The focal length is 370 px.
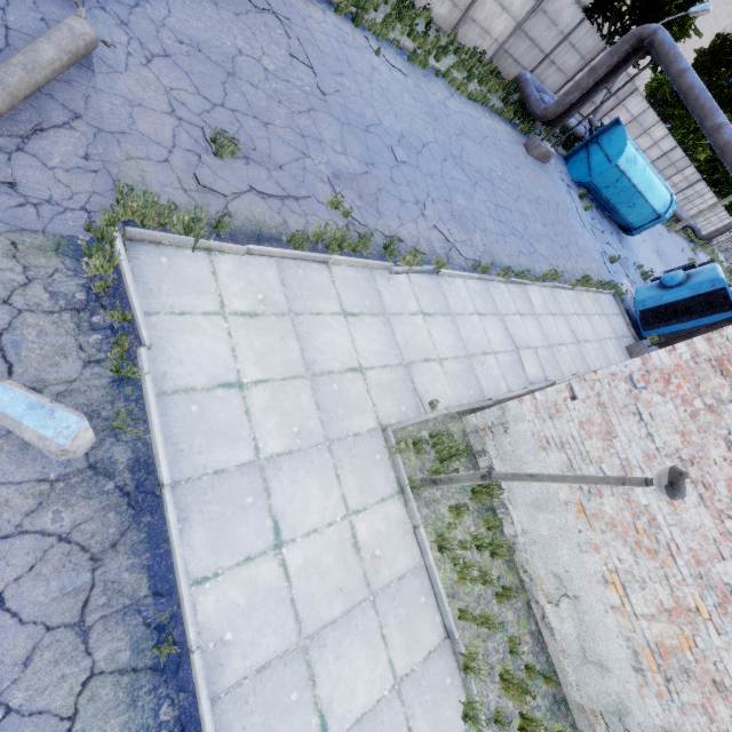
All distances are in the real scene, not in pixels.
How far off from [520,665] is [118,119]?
9.89 m

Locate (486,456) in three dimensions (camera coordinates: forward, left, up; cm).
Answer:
(663, -219, -165)

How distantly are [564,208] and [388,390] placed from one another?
1566 centimetres

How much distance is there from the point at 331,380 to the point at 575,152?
71.3 ft

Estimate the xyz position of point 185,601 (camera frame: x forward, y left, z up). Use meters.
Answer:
(3.43, 1.69, -2.20)

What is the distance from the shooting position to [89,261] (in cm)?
395

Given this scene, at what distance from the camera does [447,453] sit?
19.9 ft

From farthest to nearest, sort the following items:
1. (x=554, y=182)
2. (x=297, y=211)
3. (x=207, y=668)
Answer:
(x=554, y=182)
(x=297, y=211)
(x=207, y=668)

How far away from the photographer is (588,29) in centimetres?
1775

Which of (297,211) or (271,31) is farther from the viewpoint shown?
(271,31)

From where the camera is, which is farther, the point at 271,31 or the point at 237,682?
the point at 271,31

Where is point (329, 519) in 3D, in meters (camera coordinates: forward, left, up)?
(4.70, 0.46, -1.97)

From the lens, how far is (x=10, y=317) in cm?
357

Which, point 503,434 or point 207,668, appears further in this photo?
point 503,434

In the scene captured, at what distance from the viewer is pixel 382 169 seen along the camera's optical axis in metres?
8.66

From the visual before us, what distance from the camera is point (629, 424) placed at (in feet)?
16.1

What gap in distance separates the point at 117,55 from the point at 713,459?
973 cm

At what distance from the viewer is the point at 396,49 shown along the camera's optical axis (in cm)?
1183

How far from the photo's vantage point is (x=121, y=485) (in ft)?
11.8

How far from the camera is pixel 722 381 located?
13.7 feet

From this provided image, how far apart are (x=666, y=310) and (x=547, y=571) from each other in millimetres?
15327

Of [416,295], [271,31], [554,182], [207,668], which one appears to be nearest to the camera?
[207,668]

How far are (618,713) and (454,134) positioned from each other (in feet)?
47.7
